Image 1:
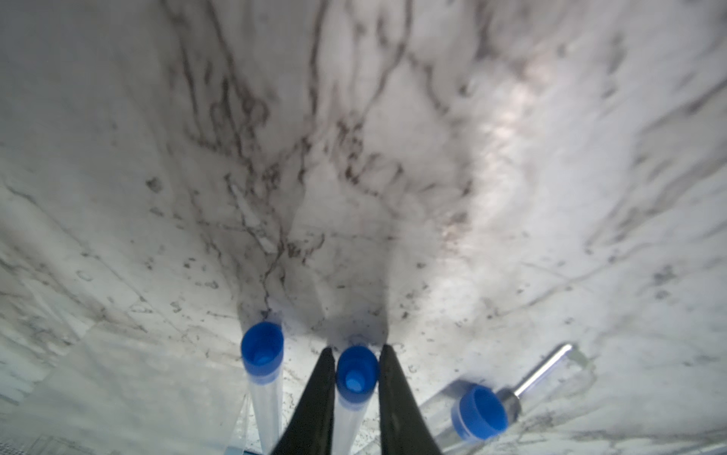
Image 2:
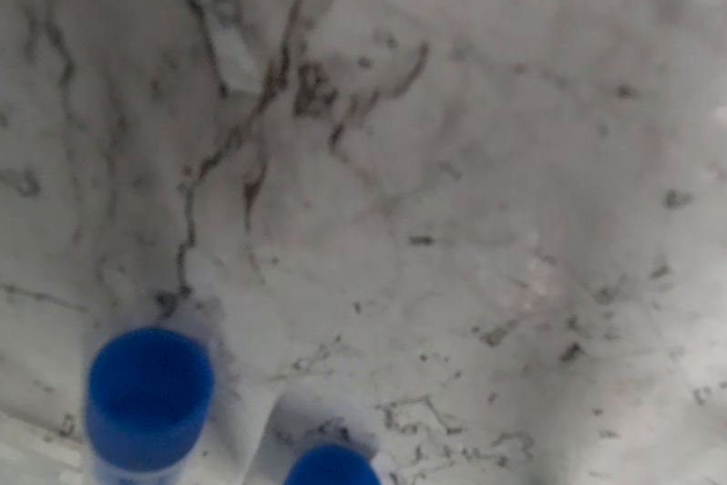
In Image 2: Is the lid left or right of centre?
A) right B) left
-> B)
